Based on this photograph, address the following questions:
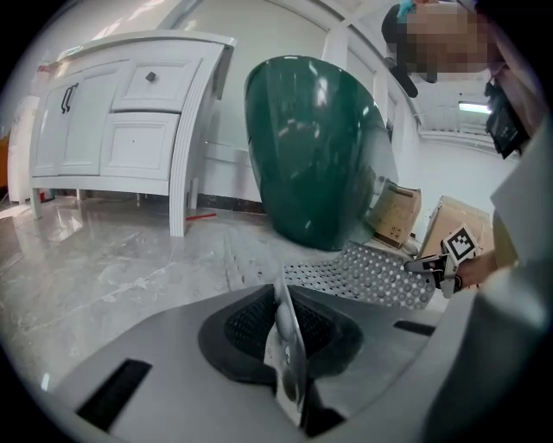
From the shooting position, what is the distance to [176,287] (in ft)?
0.751

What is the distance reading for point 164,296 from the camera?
7.75 inches

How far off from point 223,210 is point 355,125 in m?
0.850

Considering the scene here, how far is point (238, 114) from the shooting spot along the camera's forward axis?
83.4 cm

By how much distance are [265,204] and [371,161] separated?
484 millimetres

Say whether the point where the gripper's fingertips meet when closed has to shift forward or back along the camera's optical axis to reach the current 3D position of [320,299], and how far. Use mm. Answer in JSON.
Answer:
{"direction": "back", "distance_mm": 32}

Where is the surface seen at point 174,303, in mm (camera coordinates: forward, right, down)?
(193, -194, 160)

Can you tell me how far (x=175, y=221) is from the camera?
0.402 meters

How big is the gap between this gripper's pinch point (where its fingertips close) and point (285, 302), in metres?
0.019

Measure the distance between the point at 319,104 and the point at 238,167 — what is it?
654 mm

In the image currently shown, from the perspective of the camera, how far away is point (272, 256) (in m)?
0.453

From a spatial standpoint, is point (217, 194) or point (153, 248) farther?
point (217, 194)

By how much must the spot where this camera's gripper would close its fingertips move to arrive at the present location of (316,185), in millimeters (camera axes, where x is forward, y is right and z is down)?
(331, 139, -178)

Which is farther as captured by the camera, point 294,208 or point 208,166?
point 208,166

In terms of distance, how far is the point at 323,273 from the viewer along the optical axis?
0.364 meters

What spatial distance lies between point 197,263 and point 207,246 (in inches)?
4.11

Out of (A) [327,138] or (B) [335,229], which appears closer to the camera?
(A) [327,138]

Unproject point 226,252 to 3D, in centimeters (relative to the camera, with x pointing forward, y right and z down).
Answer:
(41.6, -16.0, 10.4)

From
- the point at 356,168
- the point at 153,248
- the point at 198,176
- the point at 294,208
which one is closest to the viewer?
the point at 153,248

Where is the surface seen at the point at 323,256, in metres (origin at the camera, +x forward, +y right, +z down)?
(0.533, 0.208, 0.153)

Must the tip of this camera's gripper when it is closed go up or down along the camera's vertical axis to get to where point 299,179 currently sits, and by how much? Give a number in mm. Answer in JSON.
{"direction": "up", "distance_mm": 202}

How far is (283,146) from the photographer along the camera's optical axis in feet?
1.381

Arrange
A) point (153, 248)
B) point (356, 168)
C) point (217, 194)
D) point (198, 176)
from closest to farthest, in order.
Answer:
1. point (153, 248)
2. point (356, 168)
3. point (198, 176)
4. point (217, 194)

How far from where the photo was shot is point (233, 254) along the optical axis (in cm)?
41.0

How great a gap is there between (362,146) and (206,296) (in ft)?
1.965

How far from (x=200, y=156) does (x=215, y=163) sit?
0.106 m

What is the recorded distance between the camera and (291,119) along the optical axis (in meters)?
0.357
